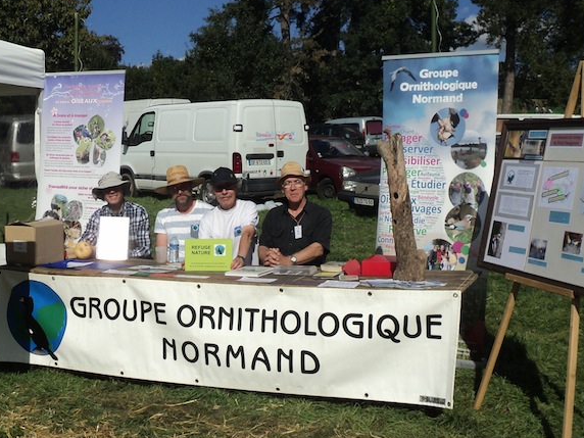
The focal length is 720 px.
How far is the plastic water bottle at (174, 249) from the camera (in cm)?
552.0
